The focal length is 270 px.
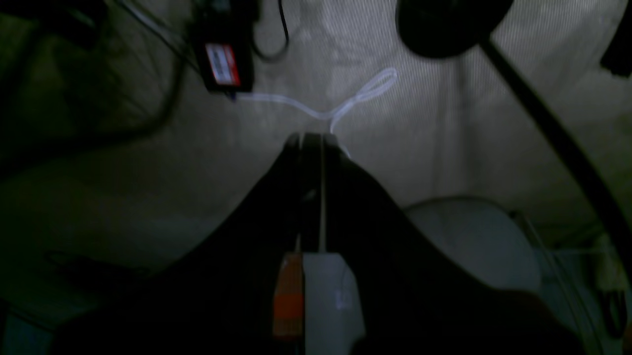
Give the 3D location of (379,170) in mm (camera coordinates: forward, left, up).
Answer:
(888, -206, 23)

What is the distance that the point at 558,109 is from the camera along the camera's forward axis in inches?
28.10

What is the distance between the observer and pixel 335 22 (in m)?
0.556

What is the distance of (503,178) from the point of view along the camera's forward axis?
941 mm

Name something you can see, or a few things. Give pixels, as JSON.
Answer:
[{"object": "white cord", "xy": [346, 103]}]

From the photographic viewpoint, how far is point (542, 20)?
0.545m

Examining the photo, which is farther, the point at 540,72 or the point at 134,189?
the point at 134,189

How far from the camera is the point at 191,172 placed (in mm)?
866

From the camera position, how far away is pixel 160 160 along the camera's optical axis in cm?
82.1

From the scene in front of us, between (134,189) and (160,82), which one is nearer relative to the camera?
(160,82)

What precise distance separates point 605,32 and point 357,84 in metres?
0.535

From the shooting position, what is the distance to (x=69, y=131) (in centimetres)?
72.6

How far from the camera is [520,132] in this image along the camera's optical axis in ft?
2.579

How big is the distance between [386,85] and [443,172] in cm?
40.9

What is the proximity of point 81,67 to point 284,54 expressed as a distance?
454 mm

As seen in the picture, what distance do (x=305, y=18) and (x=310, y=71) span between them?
0.113 meters

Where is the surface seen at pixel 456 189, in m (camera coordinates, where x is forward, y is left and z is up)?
(0.975, -0.503, -0.041)
